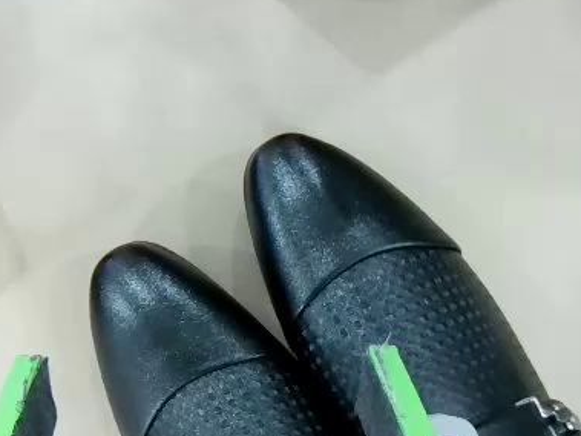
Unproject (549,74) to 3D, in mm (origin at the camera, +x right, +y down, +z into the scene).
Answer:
(141, -75, 271)

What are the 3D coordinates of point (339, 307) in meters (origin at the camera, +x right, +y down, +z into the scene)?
(0.018, 0.033, 0.203)

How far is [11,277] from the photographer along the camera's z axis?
0.809ft

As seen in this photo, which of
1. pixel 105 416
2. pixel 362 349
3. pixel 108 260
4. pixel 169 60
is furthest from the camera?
pixel 169 60

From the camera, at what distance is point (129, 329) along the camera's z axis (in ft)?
0.68

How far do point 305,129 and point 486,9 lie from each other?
0.401 ft

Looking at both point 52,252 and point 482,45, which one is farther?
point 482,45

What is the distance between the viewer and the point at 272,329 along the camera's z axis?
247 mm

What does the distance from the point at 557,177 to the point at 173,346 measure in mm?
204

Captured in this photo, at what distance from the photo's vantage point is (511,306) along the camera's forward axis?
0.842 ft

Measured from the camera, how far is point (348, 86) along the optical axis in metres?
0.27

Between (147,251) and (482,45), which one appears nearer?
(147,251)

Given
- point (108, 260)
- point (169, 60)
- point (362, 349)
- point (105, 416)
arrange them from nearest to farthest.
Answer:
point (362, 349) → point (108, 260) → point (105, 416) → point (169, 60)

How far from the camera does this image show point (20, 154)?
0.25 meters

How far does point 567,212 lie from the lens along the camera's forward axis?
0.26 metres

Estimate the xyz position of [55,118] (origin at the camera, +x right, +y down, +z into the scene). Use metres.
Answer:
(-0.116, -0.050, 0.257)

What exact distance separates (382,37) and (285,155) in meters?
0.10

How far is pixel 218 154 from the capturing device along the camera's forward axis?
0.848 feet

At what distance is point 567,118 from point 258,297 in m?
0.19

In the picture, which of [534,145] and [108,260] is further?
[534,145]

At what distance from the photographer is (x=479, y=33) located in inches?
10.72

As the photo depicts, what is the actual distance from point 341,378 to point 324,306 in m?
0.03

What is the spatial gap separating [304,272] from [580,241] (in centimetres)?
15.4
